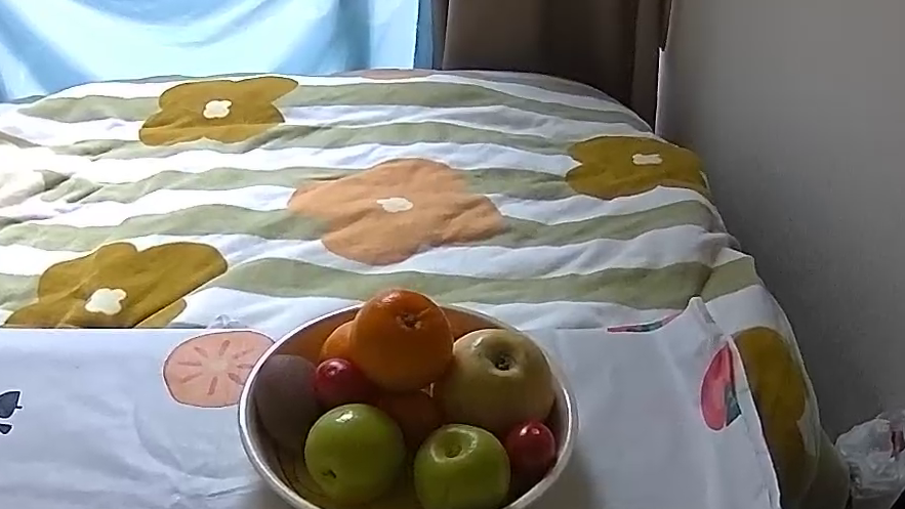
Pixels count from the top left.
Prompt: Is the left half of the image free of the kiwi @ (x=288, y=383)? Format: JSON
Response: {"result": "no"}

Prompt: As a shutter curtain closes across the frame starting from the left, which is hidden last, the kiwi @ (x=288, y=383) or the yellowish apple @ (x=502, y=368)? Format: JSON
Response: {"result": "the yellowish apple"}

